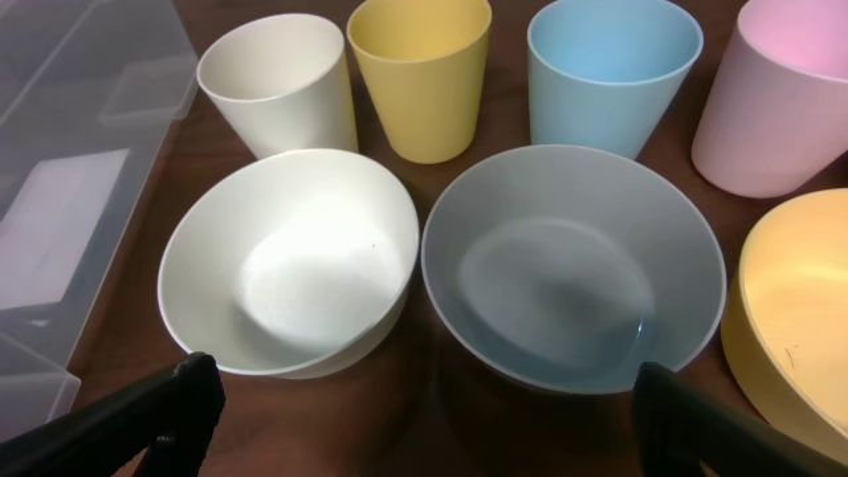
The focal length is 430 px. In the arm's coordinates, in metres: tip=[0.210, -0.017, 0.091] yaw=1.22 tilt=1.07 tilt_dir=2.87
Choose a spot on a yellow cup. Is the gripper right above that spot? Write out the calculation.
Yellow cup: pixel (419, 39)
Where the gripper would land: (454, 467)
Gap right in the image ≈ -0.009 m
Gap up in the image ≈ 0.226 m
Image right, in the arm's axes = (cos(yaw), sin(yaw)) = (cos(1.22), sin(1.22)) = (0.344, 0.939)
Image up, in the arm's axes = (-sin(yaw), cos(yaw)) = (-0.939, 0.344)
Move = gap right * image right + gap up * image up = -0.009 * (0.344, 0.939) + 0.226 * (-0.939, 0.344) = (-0.215, 0.069) m
Target = tip + move = (0.210, -0.017) + (-0.215, 0.069) = (-0.005, 0.052) m
Length of the move = sqrt((-0.215)^2 + 0.069^2) = 0.226 m
Lined up (within 0.02 m)? 0.226 >= 0.02, so no
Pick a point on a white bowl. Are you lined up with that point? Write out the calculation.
White bowl: pixel (293, 249)
Where the gripper would land: (454, 467)
Gap right in the image ≈ -0.089 m
Gap up in the image ≈ 0.113 m
Image right, in the arm's axes = (cos(yaw), sin(yaw)) = (cos(1.22), sin(1.22)) = (0.344, 0.939)
Image up, in the arm's axes = (-sin(yaw), cos(yaw)) = (-0.939, 0.344)
Move = gap right * image right + gap up * image up = -0.089 * (0.344, 0.939) + 0.113 * (-0.939, 0.344) = (-0.137, -0.045) m
Target = tip + move = (0.210, -0.017) + (-0.137, -0.045) = (0.073, -0.062) m
Length of the move = sqrt((-0.137)^2 + (-0.045)^2) = 0.144 m
Lined up (within 0.02 m)? 0.144 >= 0.02, so no
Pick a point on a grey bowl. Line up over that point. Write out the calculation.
Grey bowl: pixel (573, 264)
Where the gripper would land: (454, 467)
Gap right in the image ≈ 0.066 m
Gap up in the image ≈ 0.094 m
Image right, in the arm's axes = (cos(yaw), sin(yaw)) = (cos(1.22), sin(1.22)) = (0.344, 0.939)
Image up, in the arm's axes = (-sin(yaw), cos(yaw)) = (-0.939, 0.344)
Move = gap right * image right + gap up * image up = 0.066 * (0.344, 0.939) + 0.094 * (-0.939, 0.344) = (-0.066, 0.094) m
Target = tip + move = (0.210, -0.017) + (-0.066, 0.094) = (0.144, 0.077) m
Length of the move = sqrt((-0.066)^2 + 0.094^2) = 0.115 m
Lined up before moving (within 0.02 m)? 0.115 >= 0.02, so no
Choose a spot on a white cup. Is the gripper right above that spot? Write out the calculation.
White cup: pixel (272, 68)
Where the gripper would land: (454, 467)
Gap right in the image ≈ -0.095 m
Gap up in the image ≈ 0.201 m
Image right, in the arm's axes = (cos(yaw), sin(yaw)) = (cos(1.22), sin(1.22)) = (0.344, 0.939)
Image up, in the arm's axes = (-sin(yaw), cos(yaw)) = (-0.939, 0.344)
Move = gap right * image right + gap up * image up = -0.095 * (0.344, 0.939) + 0.201 * (-0.939, 0.344) = (-0.221, -0.020) m
Target = tip + move = (0.210, -0.017) + (-0.221, -0.020) = (-0.011, -0.037) m
Length of the move = sqrt((-0.221)^2 + (-0.020)^2) = 0.222 m
Lined up (within 0.02 m)? 0.222 >= 0.02, so no
